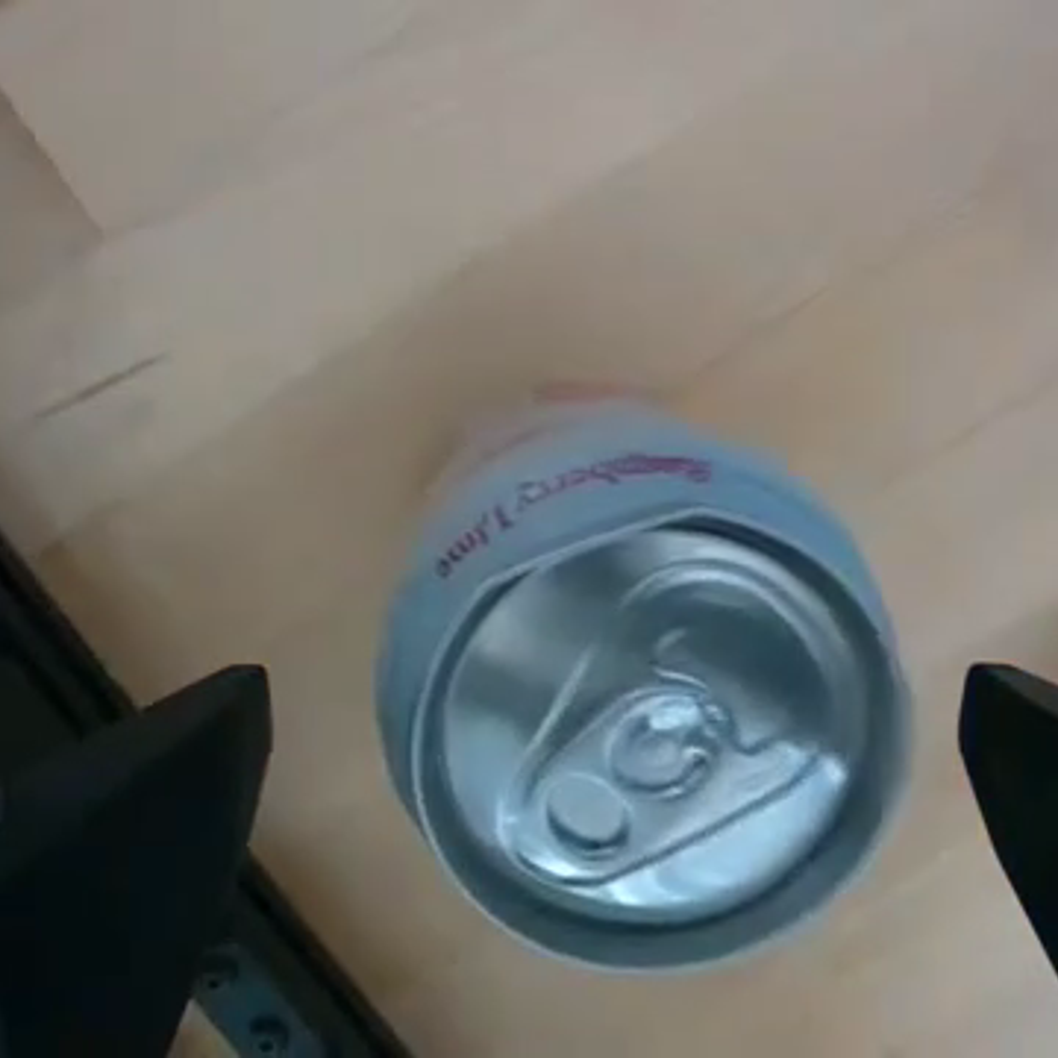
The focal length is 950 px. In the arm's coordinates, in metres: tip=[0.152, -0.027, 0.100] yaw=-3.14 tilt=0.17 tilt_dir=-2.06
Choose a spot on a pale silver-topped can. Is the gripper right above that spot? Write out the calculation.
Pale silver-topped can: at (639, 739)
Where the gripper would land: (596, 691)
Offset right in the picture ≈ 0.005 m
Offset up in the picture ≈ -0.006 m
Picture right, in the arm's axes = (cos(yaw), sin(yaw)) = (cos(-3.14), sin(-3.14)) = (-1.000, -0.002)
Picture up, in the arm's axes = (-sin(yaw), cos(yaw)) = (0.002, -1.000)
Move = offset right · picture right + offset up · picture up = 0.005 · (-1.000, -0.002) + (-0.006) · (0.002, -1.000) = (-0.005, 0.006) m
Target = tip + move = (0.152, -0.027) + (-0.005, 0.006) = (0.147, -0.021) m
Length of the move = √((-0.005)² + 0.006²) = 0.008 m
Lined up (within 0.02 m)? 0.008 < 0.02, so yes
